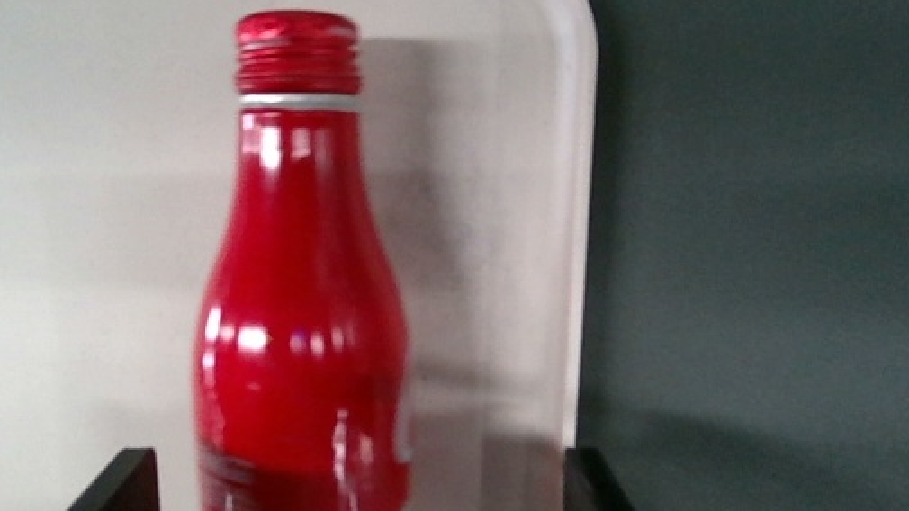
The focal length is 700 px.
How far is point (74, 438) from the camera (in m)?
0.225
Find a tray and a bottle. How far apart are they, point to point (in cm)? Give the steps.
Tray: pixel (26, 105), depth ≈ 21.5 cm
Bottle: pixel (299, 358), depth ≈ 15.2 cm
Gap in the image plane ≈ 11.6 cm
Depth gap = 21.5 - 15.2 = 6.3 cm
Distance = √(gap in the image plane² + depth gap²) = √(11.6² + 6.3²) = 13.2 cm
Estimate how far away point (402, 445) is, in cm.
17.4
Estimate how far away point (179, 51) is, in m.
0.201
